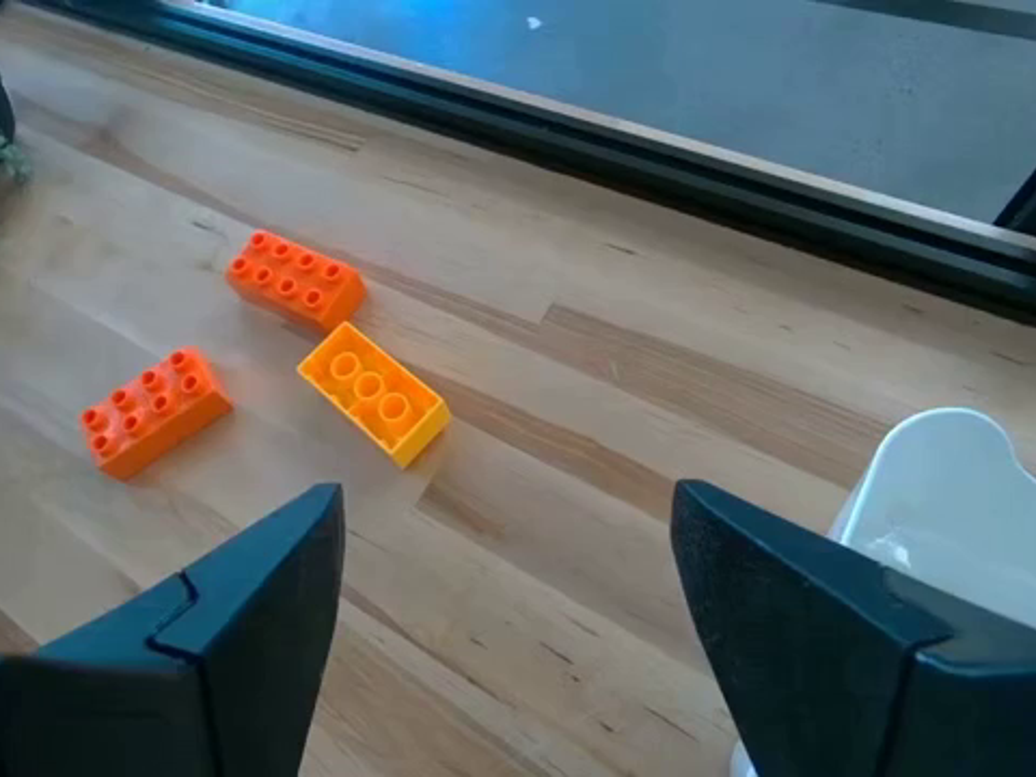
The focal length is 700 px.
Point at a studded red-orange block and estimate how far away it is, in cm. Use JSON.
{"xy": [160, 409], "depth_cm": 32.3}
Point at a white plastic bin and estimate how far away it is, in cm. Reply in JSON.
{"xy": [950, 516], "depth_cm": 22.7}
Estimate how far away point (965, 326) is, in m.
0.289
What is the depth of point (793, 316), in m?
0.308
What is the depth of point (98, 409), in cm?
32.8
